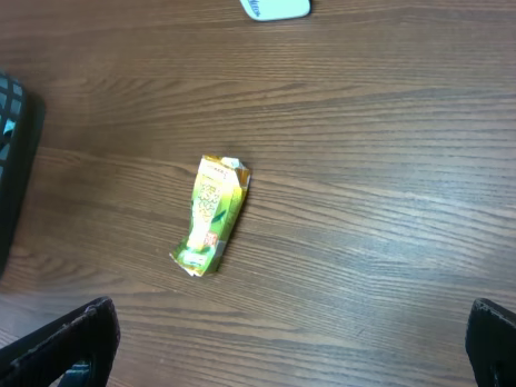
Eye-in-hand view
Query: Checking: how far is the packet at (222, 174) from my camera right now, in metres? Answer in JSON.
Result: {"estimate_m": 0.419}
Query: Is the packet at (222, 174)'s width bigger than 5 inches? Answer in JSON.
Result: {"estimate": false}
